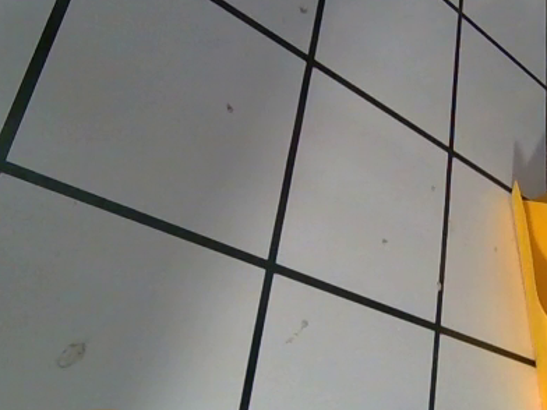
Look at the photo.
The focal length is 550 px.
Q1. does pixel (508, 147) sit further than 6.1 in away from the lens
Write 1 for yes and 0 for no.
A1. 1

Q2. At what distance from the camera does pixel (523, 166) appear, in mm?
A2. ~342 mm.

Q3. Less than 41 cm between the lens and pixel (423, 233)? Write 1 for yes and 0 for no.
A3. 1

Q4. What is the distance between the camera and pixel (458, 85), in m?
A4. ~0.321 m.

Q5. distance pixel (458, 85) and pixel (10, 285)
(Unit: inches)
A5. ~10.2 in.

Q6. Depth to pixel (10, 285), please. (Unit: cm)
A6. ~16.5 cm.

